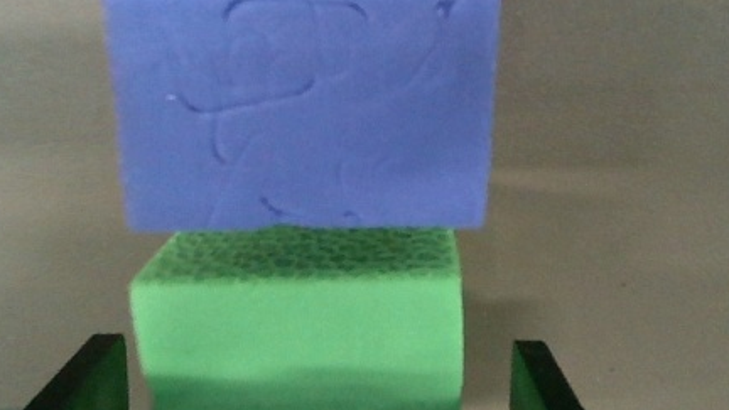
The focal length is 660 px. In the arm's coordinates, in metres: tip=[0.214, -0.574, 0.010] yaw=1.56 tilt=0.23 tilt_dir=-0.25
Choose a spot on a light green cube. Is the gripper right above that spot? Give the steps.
Light green cube: pixel (297, 380)
Going straight down, the gripper lands at: (320, 372)
Offset right in the image ≈ 0.001 m
Offset up in the image ≈ 0.029 m
Image right, in the arm's axes = (cos(yaw), sin(yaw)) = (cos(1.56), sin(1.56)) = (0.011, 1.000)
Image up, in the arm's axes = (-sin(yaw), cos(yaw)) = (-1.000, 0.011)
Move = offset right × image right + offset up × image up = 0.001 × (0.011, 1.000) + 0.029 × (-1.000, 0.011) = (-0.029, 0.001) m
Goal = tip + move = (0.214, -0.574) + (-0.029, 0.001) = (0.185, -0.573) m
Length of the move = √((-0.029)² + 0.001²) = 0.029 m
Lined up (within 0.02 m)? 0.029 ≥ 0.02, so no
